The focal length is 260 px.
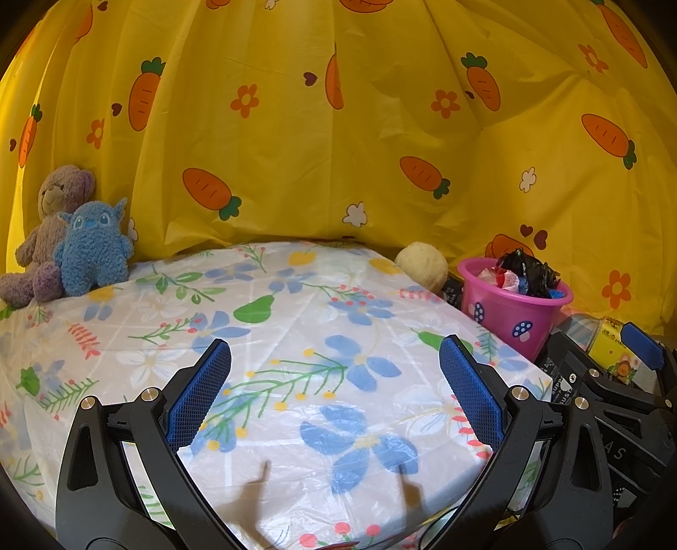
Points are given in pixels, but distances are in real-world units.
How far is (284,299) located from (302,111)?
1.212 feet

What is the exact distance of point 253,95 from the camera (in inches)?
17.89

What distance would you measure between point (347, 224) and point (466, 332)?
1.174 feet

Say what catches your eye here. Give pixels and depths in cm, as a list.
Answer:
- pink bucket (514, 312): 31.7 cm
- cream ball (423, 265): 58.8 cm
- crumpled black bag (527, 270): 33.1 cm
- flowered tablecloth (296, 339): 32.3 cm

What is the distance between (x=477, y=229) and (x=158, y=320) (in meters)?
0.801

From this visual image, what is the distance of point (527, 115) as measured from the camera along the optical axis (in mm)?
434

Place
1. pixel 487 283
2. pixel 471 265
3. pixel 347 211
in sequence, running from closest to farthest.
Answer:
pixel 487 283 < pixel 471 265 < pixel 347 211

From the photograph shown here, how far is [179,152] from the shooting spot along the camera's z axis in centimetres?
45.2

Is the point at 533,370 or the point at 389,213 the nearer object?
the point at 533,370

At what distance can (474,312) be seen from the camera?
38.2 centimetres

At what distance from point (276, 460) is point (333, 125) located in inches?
21.19

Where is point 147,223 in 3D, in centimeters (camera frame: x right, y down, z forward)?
(-39.6, -9.8, 43.3)

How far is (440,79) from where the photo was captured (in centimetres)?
48.8

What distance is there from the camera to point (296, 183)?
52.7 centimetres

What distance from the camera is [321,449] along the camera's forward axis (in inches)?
7.13

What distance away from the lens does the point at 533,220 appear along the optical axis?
1.615 ft

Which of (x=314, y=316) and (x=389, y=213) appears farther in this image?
(x=389, y=213)

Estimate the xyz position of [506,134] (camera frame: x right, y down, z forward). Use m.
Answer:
(0.470, -0.372, 0.519)
